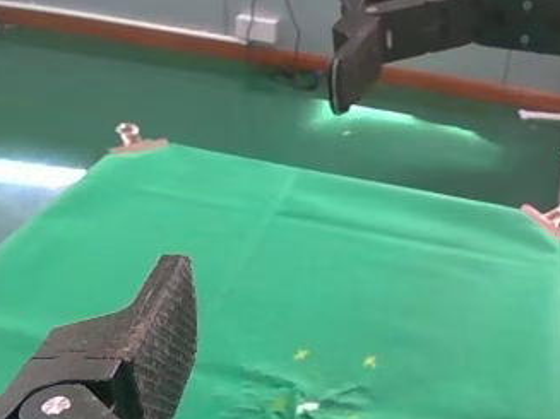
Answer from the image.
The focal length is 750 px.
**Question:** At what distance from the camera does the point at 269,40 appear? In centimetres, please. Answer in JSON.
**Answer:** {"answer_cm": 352.0}

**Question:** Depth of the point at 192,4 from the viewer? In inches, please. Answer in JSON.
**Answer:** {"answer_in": 140.1}

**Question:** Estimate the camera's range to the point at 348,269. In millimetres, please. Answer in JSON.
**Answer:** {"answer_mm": 826}

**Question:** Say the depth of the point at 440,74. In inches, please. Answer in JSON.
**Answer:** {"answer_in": 137.8}

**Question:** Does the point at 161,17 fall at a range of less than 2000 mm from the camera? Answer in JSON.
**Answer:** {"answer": false}

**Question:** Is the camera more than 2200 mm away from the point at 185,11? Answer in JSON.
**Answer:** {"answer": true}

